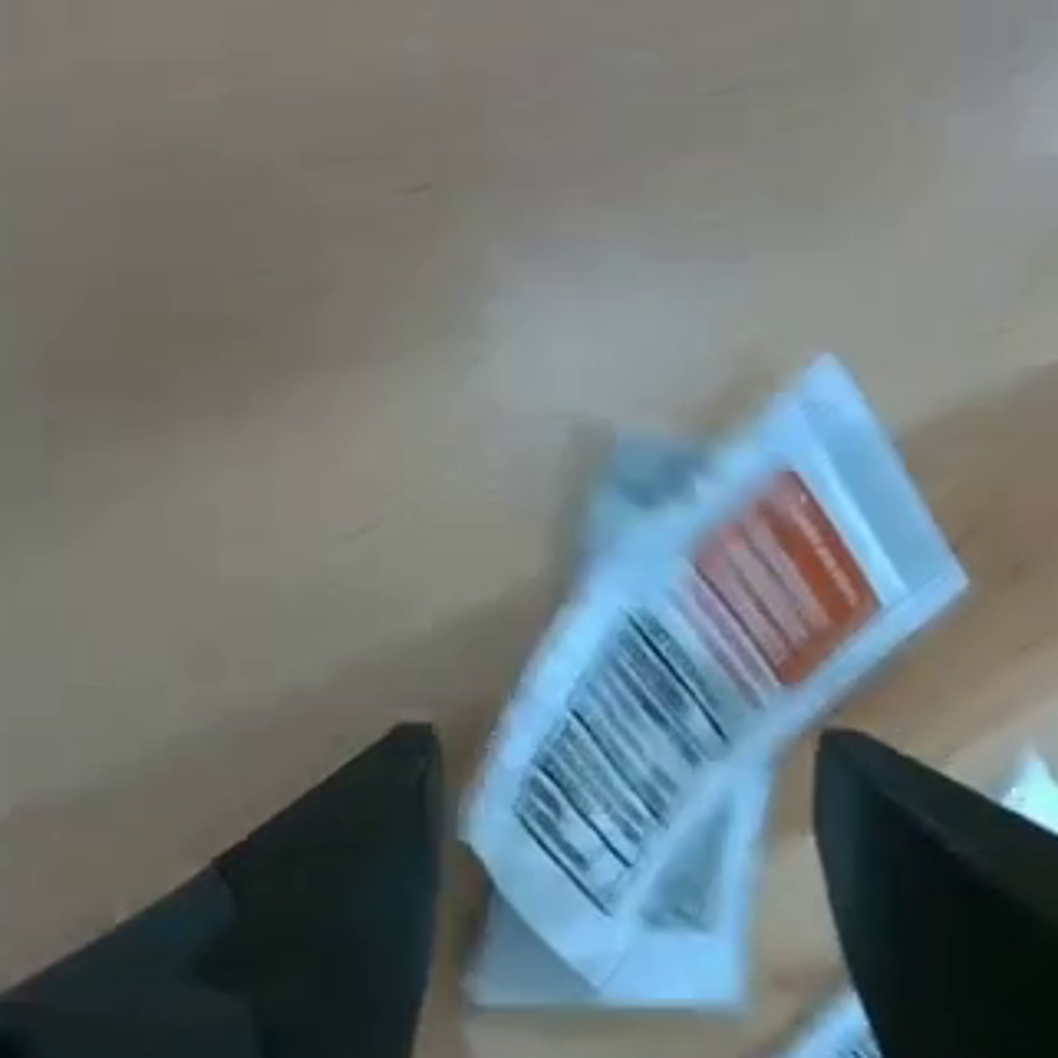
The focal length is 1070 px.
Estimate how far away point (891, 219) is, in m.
0.116
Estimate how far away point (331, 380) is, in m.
0.097
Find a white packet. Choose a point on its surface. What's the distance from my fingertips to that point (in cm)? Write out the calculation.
Where the fingertips would meet: pixel (644, 785), depth: about 11.0 cm
White packet: pixel (746, 604), depth: about 11.4 cm
Forward = object depth - fingertip depth = 11.4 - 11.0 = 0.4 cm
Right of the fingertips: about 1.1 cm
Down from the fingertips: about -1.8 cm
Distance = sqrt(forward^2 + right^2 + down^2) = sqrt(0.4^2 + 1.1^2 + (-1.8)^2) = 2.1 cm
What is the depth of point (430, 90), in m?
0.095
